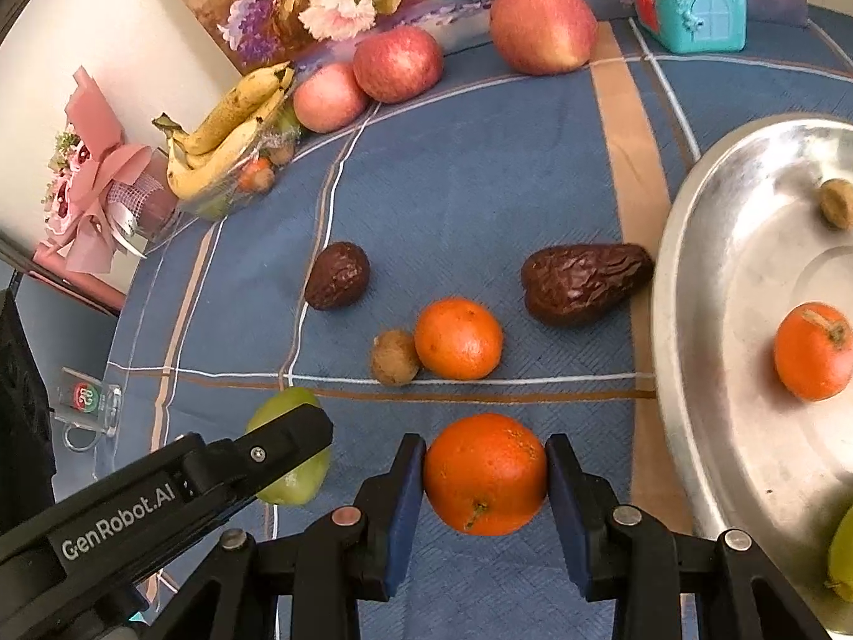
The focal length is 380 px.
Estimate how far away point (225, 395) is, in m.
0.24
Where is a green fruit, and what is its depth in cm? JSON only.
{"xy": [298, 487], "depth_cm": 12.8}
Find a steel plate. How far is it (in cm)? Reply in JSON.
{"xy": [771, 464], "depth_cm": 10.9}
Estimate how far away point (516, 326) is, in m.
0.17
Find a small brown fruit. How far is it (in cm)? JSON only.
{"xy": [395, 364], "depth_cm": 16.7}
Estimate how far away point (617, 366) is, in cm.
14.6
